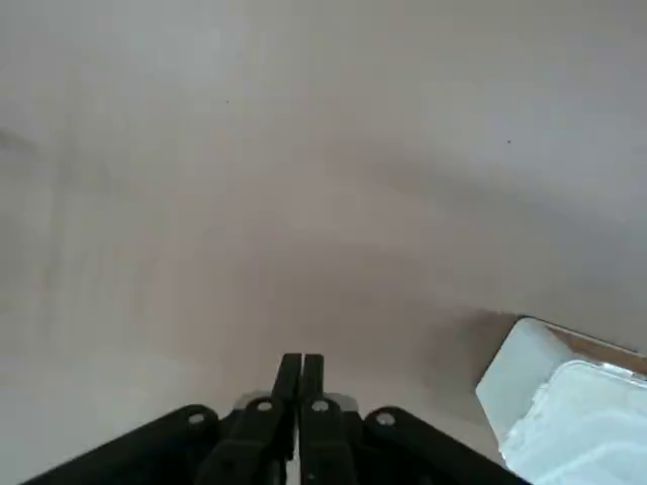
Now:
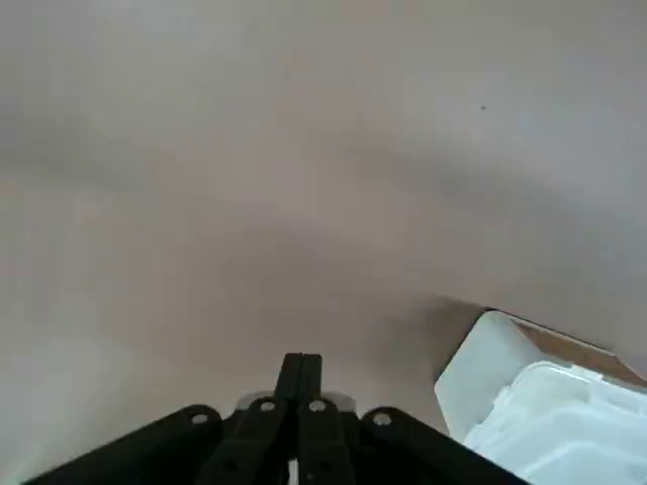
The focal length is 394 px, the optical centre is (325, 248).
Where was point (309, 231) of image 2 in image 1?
[359, 253]
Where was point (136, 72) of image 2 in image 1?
[216, 129]
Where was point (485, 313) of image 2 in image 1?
[519, 320]
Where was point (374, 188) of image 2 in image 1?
[415, 214]
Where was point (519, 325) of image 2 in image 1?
[552, 330]
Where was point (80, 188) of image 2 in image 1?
[167, 225]
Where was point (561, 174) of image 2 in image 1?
[581, 193]
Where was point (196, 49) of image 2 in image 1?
[264, 107]
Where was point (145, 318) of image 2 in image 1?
[217, 335]
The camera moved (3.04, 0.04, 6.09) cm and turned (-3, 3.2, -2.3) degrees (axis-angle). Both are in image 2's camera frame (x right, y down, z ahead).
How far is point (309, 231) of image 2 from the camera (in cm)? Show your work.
Match in image 1: (359, 253)
Lens distortion: small
Corrected for the turn = (359, 253) rotated by (3, -3.2, 2.3) degrees = (337, 233)
Disparity in x = 337 - 309 = 28 px
Pixels from centre = 337 - 325 = 12 px
Depth = (focal length * move right - pixels from centre * move ahead) / disparity = (394 * 3.04 - 12 * 6.09) / 28 = (1197.76 - 73.08) / 28 = 1124.68 / 28 = 40.2 cm
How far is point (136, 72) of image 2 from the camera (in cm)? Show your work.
Match in image 1: (216, 129)
Lens distortion: small
Corrected for the turn = (216, 129) rotated by (3, -3.2, 2.3) degrees = (195, 99)
Disparity in x = 195 - 136 = 59 px
Pixels from centre = 195 - 325 = -130 px
Depth = (focal length * move right - pixels from centre * move ahead) / disparity = (394 * 3.04 - (-130) * 6.09) / 59 = (1197.76 - (-791.7)) / 59 = 1989.46 / 59 = 33.7 cm
